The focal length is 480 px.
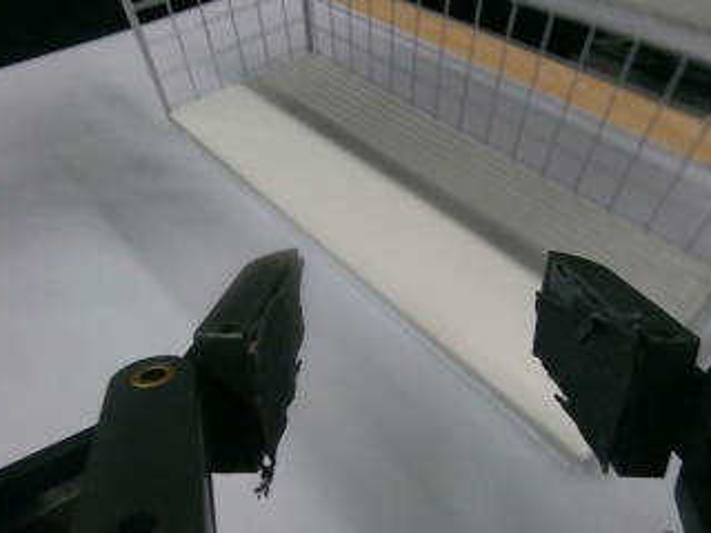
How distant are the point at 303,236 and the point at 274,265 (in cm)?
22.3

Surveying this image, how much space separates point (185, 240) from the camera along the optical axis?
0.33 m

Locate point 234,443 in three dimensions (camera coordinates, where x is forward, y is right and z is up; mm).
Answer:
(76, -19, -28)

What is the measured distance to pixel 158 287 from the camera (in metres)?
0.30

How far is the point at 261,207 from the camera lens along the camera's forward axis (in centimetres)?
34.5

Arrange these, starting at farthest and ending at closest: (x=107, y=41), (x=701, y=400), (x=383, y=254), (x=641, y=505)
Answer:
1. (x=107, y=41)
2. (x=383, y=254)
3. (x=641, y=505)
4. (x=701, y=400)

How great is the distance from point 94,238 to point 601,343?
1.113 feet

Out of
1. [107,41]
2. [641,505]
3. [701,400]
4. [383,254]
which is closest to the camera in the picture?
[701,400]

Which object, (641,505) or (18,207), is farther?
(18,207)

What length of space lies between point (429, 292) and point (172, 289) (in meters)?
0.16

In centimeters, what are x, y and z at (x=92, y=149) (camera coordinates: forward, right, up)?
(40.3, -21.7, 9.6)

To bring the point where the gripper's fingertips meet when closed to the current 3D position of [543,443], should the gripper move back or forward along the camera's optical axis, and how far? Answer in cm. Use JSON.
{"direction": "forward", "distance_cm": 11.4}

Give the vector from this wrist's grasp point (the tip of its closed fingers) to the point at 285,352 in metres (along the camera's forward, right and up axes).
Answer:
(-0.024, -0.025, -0.007)

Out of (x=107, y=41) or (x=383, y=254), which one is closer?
(x=383, y=254)

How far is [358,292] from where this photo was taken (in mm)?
292

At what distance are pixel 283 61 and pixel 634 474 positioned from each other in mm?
488

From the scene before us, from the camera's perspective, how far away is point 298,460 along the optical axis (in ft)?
0.76

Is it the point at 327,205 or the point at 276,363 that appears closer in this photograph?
the point at 276,363

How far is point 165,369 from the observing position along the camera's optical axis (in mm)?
70

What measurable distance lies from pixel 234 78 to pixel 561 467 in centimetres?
42.6

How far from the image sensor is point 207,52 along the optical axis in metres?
0.51

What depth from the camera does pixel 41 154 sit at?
40.0cm

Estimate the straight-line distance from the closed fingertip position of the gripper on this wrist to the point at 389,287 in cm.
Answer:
16.8

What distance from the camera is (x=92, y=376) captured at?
10.47 inches

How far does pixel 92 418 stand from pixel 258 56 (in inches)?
15.08

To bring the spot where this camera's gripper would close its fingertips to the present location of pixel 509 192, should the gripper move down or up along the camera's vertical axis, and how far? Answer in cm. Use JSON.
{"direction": "up", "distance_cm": 5.9}

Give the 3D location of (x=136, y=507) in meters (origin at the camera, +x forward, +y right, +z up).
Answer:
(0.048, -0.021, -0.024)
